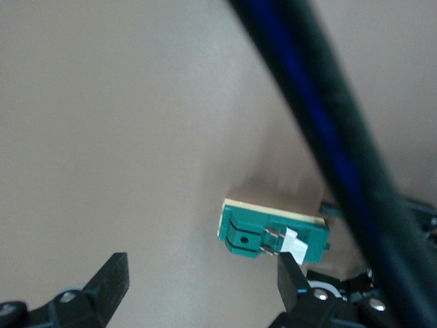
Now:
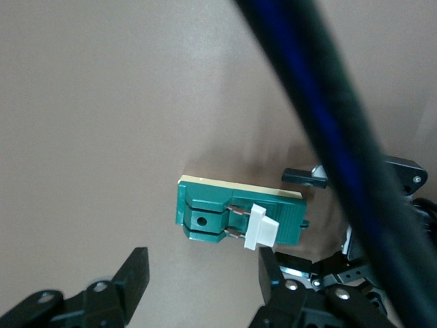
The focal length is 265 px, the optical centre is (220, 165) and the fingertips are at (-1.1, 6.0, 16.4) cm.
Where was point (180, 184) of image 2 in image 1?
[225, 207]
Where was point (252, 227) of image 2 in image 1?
[285, 247]
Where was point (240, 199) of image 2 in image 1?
[276, 224]
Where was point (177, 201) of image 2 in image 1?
[221, 220]
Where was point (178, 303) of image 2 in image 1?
[211, 307]
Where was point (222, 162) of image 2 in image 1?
[260, 190]
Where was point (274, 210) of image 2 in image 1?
[302, 233]
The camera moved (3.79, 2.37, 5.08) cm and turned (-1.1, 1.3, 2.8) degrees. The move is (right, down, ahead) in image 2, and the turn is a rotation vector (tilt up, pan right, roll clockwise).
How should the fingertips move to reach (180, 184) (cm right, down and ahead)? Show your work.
Same point in image 1: (225, 207)
Lens distortion: small
With the camera's turn undone = (225, 207) rotated by (1.1, -1.3, -2.8) degrees = (221, 202)
Shift in x = 221 - 180 = 41 px
Pixels from centre = 221 - 220 = 1 px
Depth = (focal length × move right - pixels from centre × move ahead) / shift = (265 × 3.79 - 1 × 5.08) / 41 = (1004.35 - 5.08) / 41 = 999.27 / 41 = 24.4 cm
Right of the camera = (x - centre x) × depth / focal length = (180 - 220) × 24.4 / 265 = -3.7 cm
Down from the camera = (y - centre y) × depth / focal length = (184 - 165) × 24.4 / 265 = 1.7 cm
From the fingertips = (right, down, depth) - fingertips = (-3.7, 1.7, 24.4) - (-1.1, 6.0, 16.4) = (-2.6, -4.3, 8.0) cm
Would the fingertips close on that exact spot? no
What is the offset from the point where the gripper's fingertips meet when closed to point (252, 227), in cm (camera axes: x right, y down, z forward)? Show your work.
Same point in image 1: (285, 247)
Lens distortion: small
With the camera's turn undone = (285, 247) rotated by (1.1, -1.3, -2.8) degrees = (282, 238)
Shift in x = 282 - 252 = 30 px
Pixels from centre = 282 - 220 = 62 px
Depth = (focal length × move right - pixels from centre × move ahead) / shift = (265 × 3.79 - 62 × 5.08) / 30 = (1004.35 - 314.96) / 30 = 689.39 / 30 = 23.0 cm
Right of the camera = (x - centre x) × depth / focal length = (252 - 220) × 23.0 / 265 = 2.8 cm
Down from the camera = (y - centre y) × depth / focal length = (227 - 165) × 23.0 / 265 = 5.4 cm
From the fingertips = (right, down, depth) - fingertips = (2.8, 5.4, 23.0) - (-1.1, 6.0, 16.4) = (3.9, -0.6, 6.6) cm
Would the fingertips close on that exact spot? no
